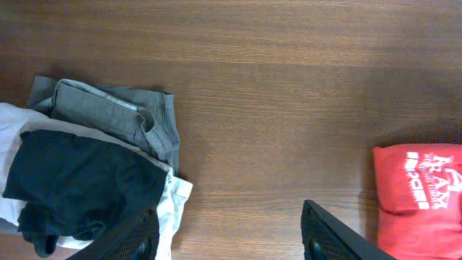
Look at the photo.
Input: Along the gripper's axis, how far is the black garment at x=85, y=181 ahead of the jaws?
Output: 185 millimeters.
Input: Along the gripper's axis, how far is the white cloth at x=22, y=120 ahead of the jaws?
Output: 228 millimeters.
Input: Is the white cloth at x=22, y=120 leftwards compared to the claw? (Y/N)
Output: Y.
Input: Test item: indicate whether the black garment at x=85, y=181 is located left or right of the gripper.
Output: Left.
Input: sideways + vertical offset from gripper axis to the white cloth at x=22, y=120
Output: 295 millimeters left, 58 millimeters down.
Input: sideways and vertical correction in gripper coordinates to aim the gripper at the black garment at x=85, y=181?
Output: 201 millimeters left, 132 millimeters down.
